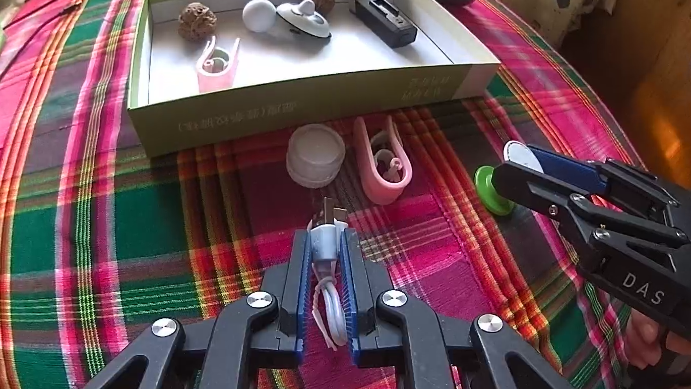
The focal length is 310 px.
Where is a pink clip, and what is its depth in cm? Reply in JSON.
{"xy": [384, 165], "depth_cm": 15.8}
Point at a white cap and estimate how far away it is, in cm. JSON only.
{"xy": [317, 149], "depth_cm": 14.6}
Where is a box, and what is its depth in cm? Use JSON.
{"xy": [373, 83], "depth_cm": 16.5}
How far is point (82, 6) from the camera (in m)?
0.232
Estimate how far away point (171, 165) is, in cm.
14.6
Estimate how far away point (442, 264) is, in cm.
13.9
